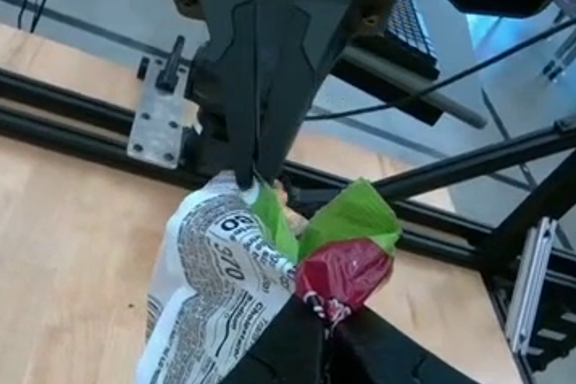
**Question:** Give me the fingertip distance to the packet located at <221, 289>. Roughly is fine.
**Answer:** Close to 3 cm.

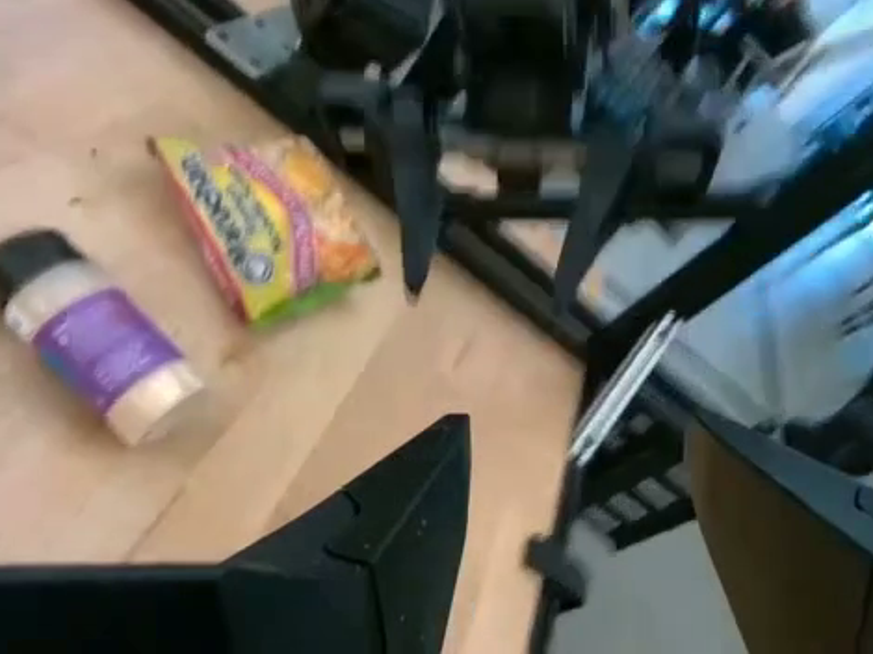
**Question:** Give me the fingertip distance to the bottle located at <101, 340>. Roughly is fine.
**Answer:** Close to 27 cm.

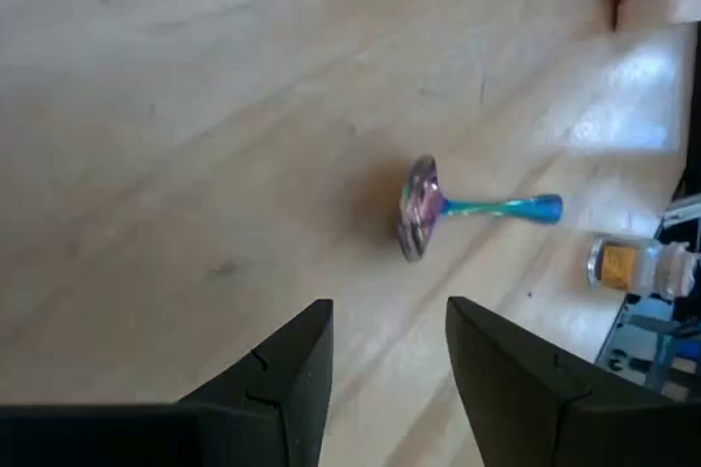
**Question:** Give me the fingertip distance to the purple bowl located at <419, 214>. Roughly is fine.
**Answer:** Close to 4 cm.

